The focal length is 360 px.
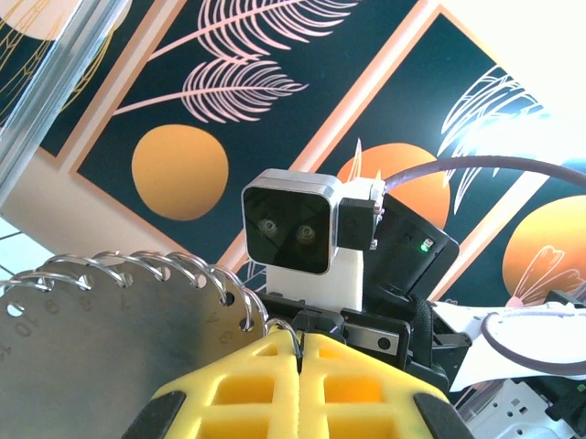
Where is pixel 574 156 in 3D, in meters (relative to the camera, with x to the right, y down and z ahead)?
(0.518, -0.118, 0.656)

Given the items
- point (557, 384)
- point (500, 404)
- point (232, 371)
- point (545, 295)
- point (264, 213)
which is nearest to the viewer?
point (232, 371)

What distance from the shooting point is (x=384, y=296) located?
0.775ft

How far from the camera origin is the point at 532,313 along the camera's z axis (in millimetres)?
353

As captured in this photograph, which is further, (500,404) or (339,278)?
(500,404)

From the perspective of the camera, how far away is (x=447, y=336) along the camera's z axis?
0.955 ft

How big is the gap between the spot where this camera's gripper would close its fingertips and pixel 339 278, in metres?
0.088

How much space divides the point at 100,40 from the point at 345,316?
2.161 ft

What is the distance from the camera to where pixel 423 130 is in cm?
64.7

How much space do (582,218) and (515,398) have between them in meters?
0.454

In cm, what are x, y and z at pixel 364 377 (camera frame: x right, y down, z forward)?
(1.4, 3.1, 7.1)

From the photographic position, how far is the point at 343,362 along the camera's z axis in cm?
7.5

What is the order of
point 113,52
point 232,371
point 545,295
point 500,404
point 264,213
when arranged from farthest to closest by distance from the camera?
point 545,295 → point 113,52 → point 500,404 → point 264,213 → point 232,371

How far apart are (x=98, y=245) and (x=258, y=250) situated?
62.2 centimetres

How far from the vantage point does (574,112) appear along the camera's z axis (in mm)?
638

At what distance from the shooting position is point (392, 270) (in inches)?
9.18

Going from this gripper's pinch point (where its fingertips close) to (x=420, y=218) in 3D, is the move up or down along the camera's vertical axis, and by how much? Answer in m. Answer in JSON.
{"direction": "up", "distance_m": 0.036}

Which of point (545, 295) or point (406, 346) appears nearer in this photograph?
point (406, 346)

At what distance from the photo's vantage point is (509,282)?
0.710 m

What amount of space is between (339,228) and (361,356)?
0.092 metres

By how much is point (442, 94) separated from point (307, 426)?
0.684 meters

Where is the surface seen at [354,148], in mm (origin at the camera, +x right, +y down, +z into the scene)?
(115, -132, 655)

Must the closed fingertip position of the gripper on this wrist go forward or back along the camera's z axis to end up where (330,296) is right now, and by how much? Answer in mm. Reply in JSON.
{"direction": "forward", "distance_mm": 91}

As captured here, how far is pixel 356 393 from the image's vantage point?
7.3cm

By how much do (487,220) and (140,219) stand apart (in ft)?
2.158

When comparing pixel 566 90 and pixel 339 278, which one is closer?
pixel 339 278

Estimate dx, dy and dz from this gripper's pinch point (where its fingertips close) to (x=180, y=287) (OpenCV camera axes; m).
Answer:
(-0.033, -0.015, 0.008)
